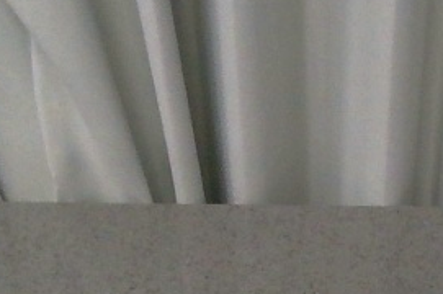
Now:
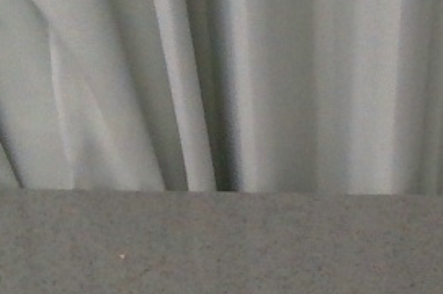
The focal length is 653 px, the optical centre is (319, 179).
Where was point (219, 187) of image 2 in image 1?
[208, 198]
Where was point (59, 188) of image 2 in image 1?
[43, 201]
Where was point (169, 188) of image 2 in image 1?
[156, 201]
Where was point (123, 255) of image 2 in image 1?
[108, 272]
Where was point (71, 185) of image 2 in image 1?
[54, 197]
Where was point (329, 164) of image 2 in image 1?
[321, 173]
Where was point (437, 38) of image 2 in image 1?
[431, 45]
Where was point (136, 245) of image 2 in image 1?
[122, 261]
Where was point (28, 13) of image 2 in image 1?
[8, 21]
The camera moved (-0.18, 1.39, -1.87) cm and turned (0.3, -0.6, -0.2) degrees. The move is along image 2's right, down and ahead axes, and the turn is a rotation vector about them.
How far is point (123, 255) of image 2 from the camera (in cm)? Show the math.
Match in image 1: (108, 272)
Lens distortion: small
With the camera's turn undone = (108, 272) rotated by (-0.3, 0.6, 0.2) degrees = (115, 274)
Shift in y = 274 - 255 = 19 px
Pixels from centre = 274 - 179 = 95 px
Depth = (focal length · move down - pixels from centre · move ahead) / shift = (653 · 1.39 - 95 · (-1.87)) / 19 = (907.67 - (-177.65)) / 19 = 1085.32 / 19 = 57.1 cm
